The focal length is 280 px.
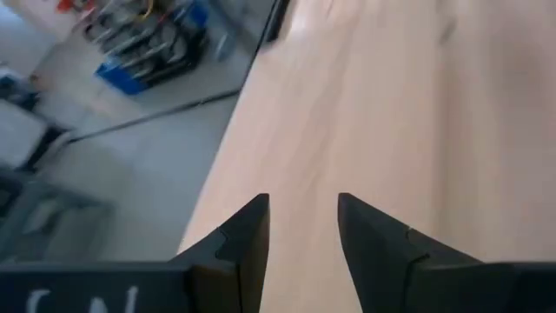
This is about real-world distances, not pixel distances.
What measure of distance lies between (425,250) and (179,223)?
5.902 feet

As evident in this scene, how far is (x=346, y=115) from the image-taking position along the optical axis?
0.705ft

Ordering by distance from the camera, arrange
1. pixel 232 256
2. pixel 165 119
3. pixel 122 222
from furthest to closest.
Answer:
1. pixel 165 119
2. pixel 122 222
3. pixel 232 256

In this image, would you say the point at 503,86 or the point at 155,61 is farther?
the point at 155,61

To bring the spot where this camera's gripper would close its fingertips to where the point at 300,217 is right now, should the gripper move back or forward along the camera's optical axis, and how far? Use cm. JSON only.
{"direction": "forward", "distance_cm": 8.3}

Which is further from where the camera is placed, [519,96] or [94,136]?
[94,136]

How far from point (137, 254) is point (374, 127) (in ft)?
6.45

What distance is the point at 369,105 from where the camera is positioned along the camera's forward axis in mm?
207

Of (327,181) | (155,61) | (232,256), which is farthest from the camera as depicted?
(155,61)

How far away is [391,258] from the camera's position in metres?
0.07

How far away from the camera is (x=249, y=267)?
6.9 centimetres

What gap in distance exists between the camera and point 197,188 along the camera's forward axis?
1.77 m

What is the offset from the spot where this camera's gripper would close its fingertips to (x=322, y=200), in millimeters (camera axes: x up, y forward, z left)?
(-9, 80, -18)

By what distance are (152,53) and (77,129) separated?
1973 mm

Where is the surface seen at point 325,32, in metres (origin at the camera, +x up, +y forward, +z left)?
(0.128, 0.284, -0.046)

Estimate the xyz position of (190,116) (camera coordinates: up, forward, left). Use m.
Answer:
(0.348, 2.314, 0.738)

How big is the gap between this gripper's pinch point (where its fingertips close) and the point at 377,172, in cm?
8.6

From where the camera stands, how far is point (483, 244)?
0.17 meters

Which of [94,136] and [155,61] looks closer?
[155,61]

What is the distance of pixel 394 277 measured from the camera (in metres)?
0.06

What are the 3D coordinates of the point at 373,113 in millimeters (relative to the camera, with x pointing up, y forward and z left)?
(33, 202, -67)

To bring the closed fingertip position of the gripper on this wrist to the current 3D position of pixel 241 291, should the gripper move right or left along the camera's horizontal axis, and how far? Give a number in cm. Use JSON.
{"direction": "left", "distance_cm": 1.9}

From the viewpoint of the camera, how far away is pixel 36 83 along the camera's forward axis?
3913 millimetres

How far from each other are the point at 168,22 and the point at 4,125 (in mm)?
2494

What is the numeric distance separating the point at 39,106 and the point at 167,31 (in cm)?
276.8

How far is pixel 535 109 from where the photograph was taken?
186 mm

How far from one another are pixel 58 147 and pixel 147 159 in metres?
2.26
